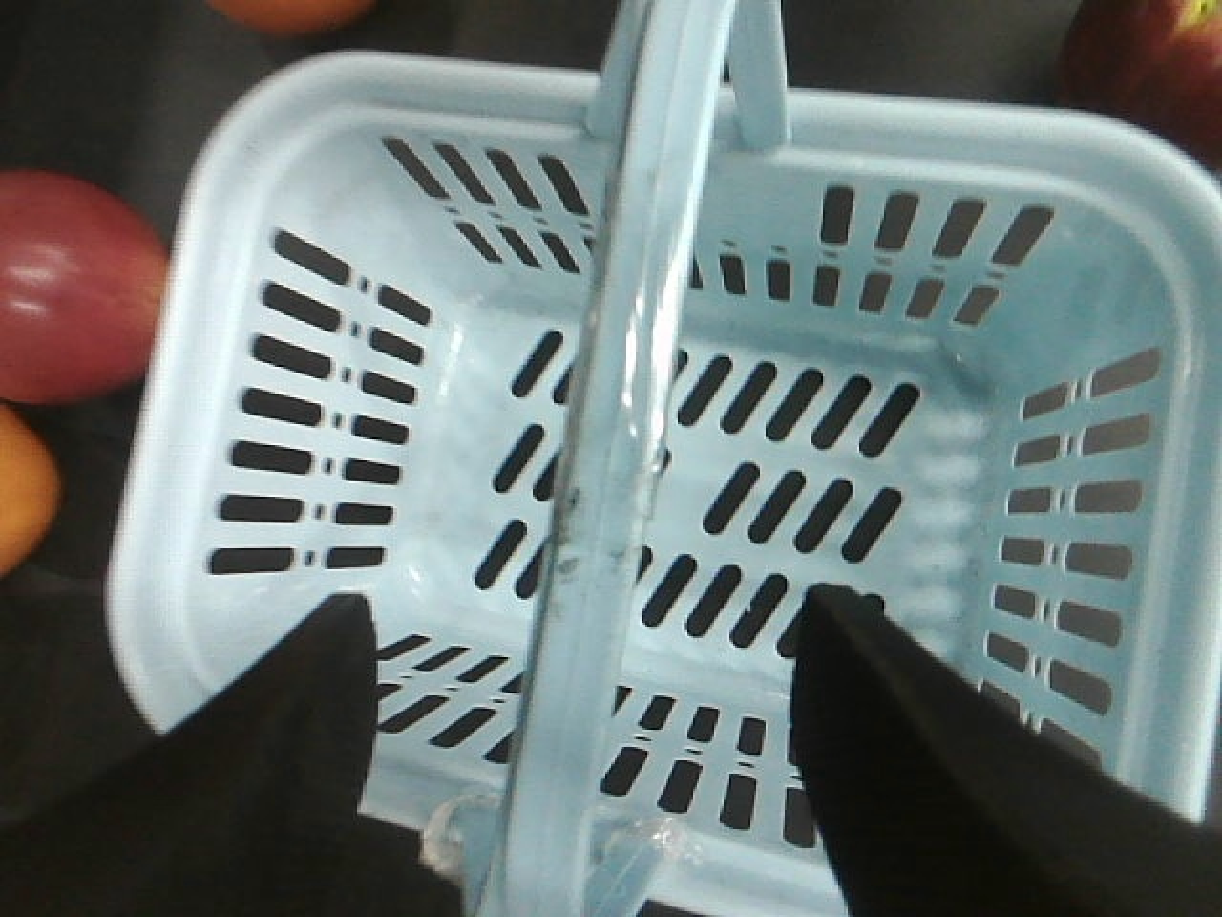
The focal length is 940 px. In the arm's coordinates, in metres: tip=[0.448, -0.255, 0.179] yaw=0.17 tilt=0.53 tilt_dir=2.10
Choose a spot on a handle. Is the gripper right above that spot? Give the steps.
Handle: pixel (669, 42)
Spot straight below the gripper: (604, 649)
Error right in the picture ≈ 0.010 m
Error up in the picture ≈ 0.086 m
Picture right, in the arm's axes = (cos(yaw), sin(yaw)) = (cos(0.17), sin(0.17)) = (0.986, 0.169)
Picture up, in the arm's axes = (-sin(yaw), cos(yaw)) = (-0.169, 0.986)
Move = error right × picture right + error up × picture up = 0.010 × (0.986, 0.169) + 0.086 × (-0.169, 0.986) = (-0.005, 0.086) m
New position = tip + move = (0.448, -0.255) + (-0.005, 0.086) = (0.443, -0.169) m
Length of the move = √((-0.005)² + 0.086²) = 0.086 m
Lined up (within 0.02 m)? 0.086 ≥ 0.02, so no
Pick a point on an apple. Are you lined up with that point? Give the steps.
Apple: pixel (83, 258)
Spot straight below the gripper: (604, 649)
Error right in the picture ≈ -0.231 m
Error up in the picture ≈ 0.120 m
Picture right, in the arm's axes = (cos(yaw), sin(yaw)) = (cos(0.17), sin(0.17)) = (0.986, 0.169)
Picture up, in the arm's axes = (-sin(yaw), cos(yaw)) = (-0.169, 0.986)
Move = error right × picture right + error up × picture up = -0.231 × (0.986, 0.169) + 0.120 × (-0.169, 0.986) = (-0.248, 0.079) m
New position = tip + move = (0.448, -0.255) + (-0.248, 0.079) = (0.200, -0.176) m
Length of the move = √((-0.248)² + 0.079²) = 0.260 m
Lined up (within 0.02 m)? 0.260 ≥ 0.02, so no
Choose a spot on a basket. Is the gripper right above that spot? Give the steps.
Basket: pixel (930, 390)
Spot straight below the gripper: (604, 649)
Error right in the picture ≈ 0.084 m
Error up in the picture ≈ 0.071 m
Picture right, in the arm's axes = (cos(yaw), sin(yaw)) = (cos(0.17), sin(0.17)) = (0.986, 0.169)
Picture up, in the arm's axes = (-sin(yaw), cos(yaw)) = (-0.169, 0.986)
Move = error right × picture right + error up × picture up = 0.084 × (0.986, 0.169) + 0.071 × (-0.169, 0.986) = (0.071, 0.084) m
New position = tip + move = (0.448, -0.255) + (0.071, 0.084) = (0.519, -0.171) m
Length of the move = √(0.071² + 0.084²) = 0.110 m
Lined up (within 0.02 m)? 0.110 ≥ 0.02, so no
